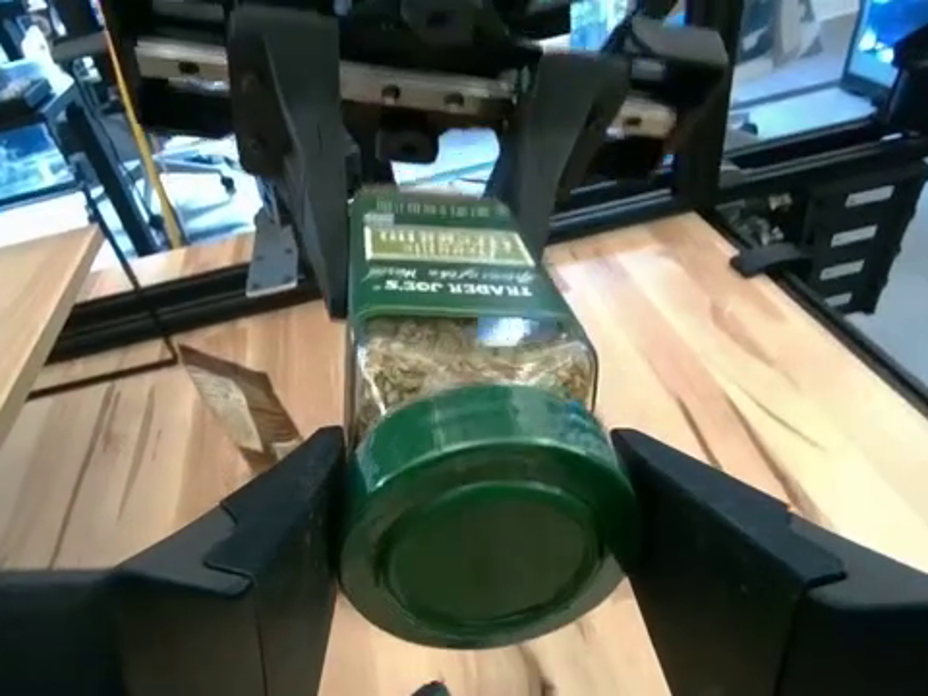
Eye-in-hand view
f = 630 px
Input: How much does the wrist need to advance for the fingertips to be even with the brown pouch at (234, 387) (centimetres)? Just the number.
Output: 24.6
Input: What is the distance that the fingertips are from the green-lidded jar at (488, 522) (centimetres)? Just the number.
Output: 2.4
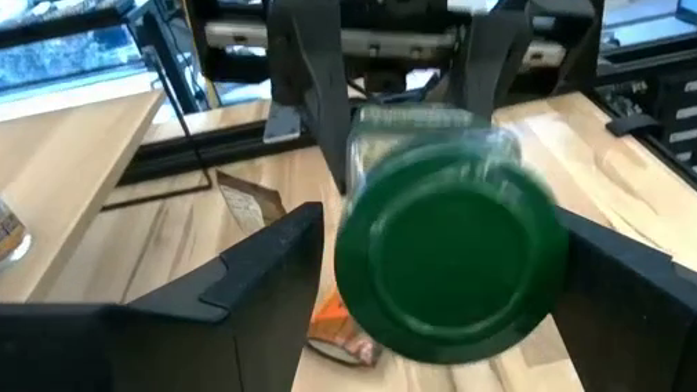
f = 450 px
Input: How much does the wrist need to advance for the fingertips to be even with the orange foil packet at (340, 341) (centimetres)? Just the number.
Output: 17.6
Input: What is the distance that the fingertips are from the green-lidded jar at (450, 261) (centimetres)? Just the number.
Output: 2.7
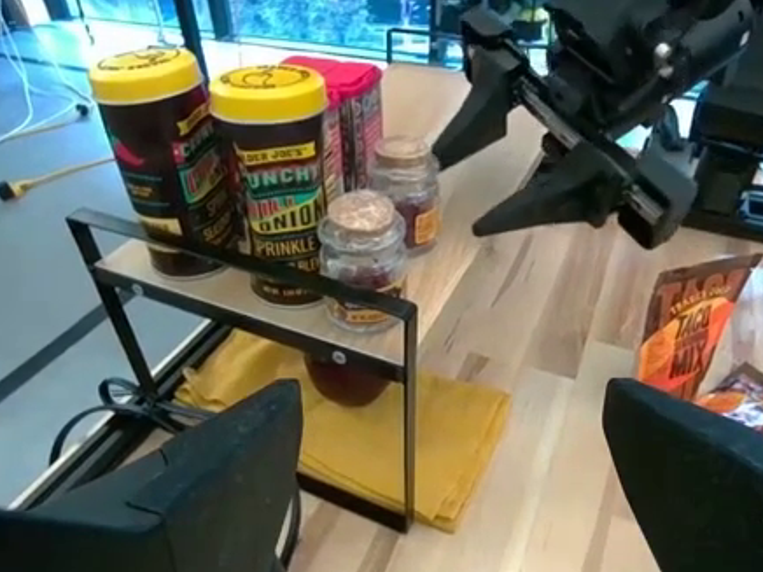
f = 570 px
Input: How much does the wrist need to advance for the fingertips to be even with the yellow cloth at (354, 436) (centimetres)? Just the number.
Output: 25.3
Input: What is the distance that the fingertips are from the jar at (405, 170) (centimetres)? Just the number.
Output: 21.6
